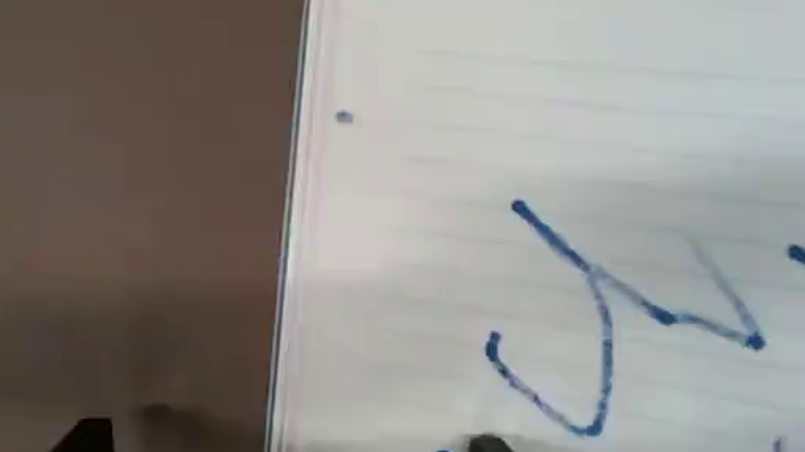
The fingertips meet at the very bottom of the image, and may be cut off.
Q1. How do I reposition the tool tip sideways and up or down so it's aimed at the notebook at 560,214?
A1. 5.9 cm right, then 5.7 cm up

